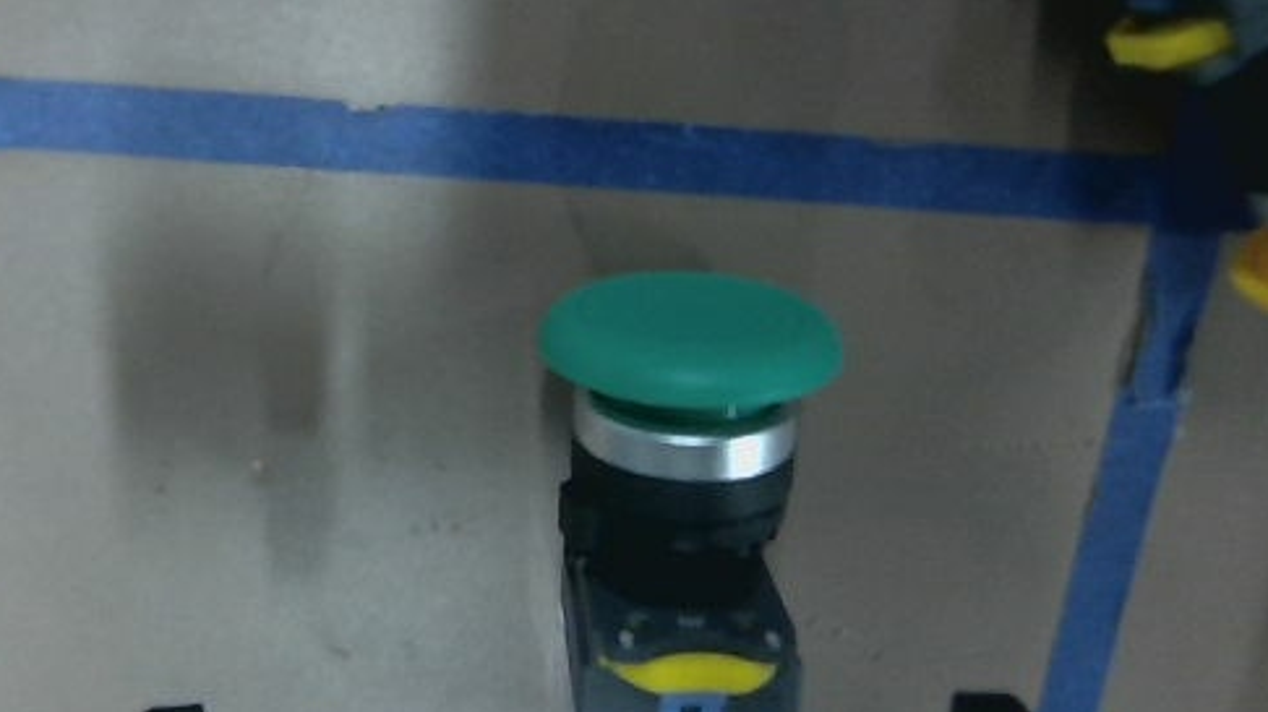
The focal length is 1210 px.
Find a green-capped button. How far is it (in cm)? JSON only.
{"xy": [708, 342], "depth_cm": 15.2}
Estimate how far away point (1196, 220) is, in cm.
17.5
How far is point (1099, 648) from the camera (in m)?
0.195
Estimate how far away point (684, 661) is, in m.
0.154
